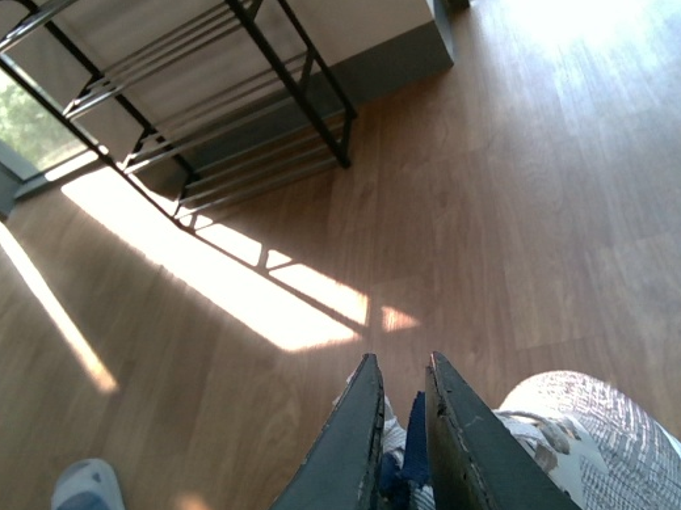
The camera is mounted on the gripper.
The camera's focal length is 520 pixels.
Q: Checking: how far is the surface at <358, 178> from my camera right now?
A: It's about 1060 millimeters away.
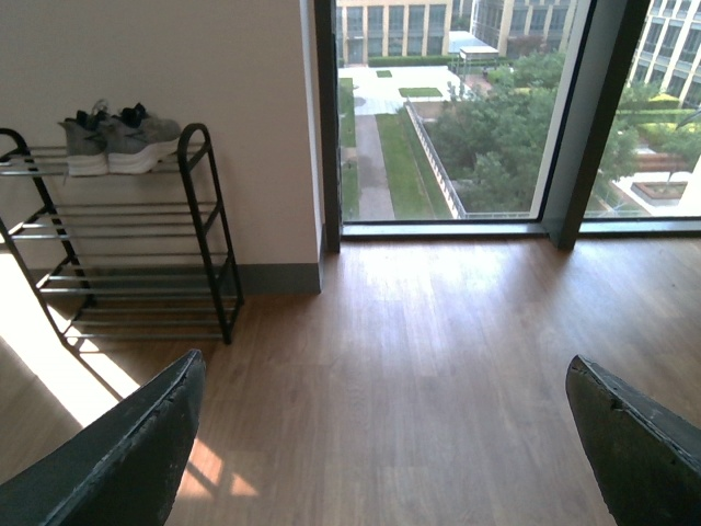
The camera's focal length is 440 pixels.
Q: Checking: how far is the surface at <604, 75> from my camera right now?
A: It's about 1226 millimeters away.
